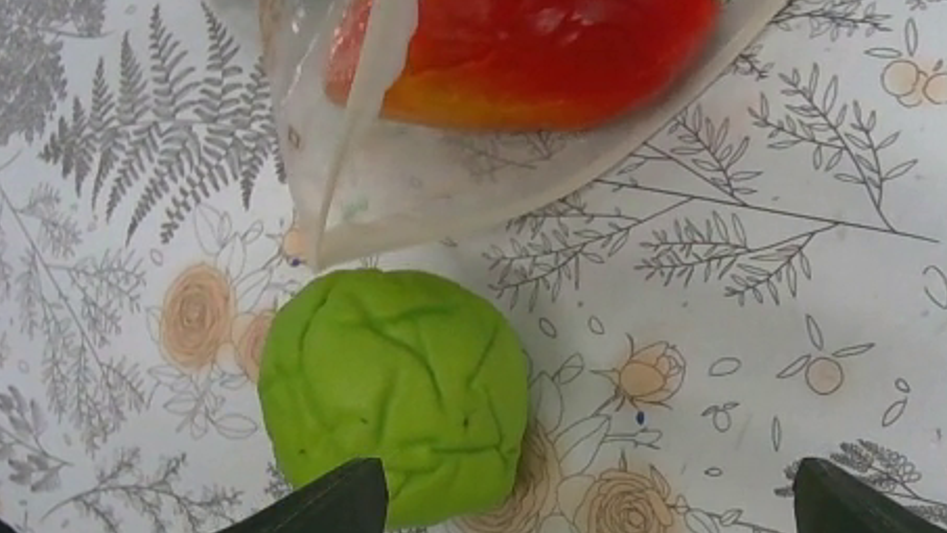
| the bag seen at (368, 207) distance along gripper axis (centimetres) | 14 |
| lateral gap from the gripper to the bag (centimetres; count right as positive) | -8 |
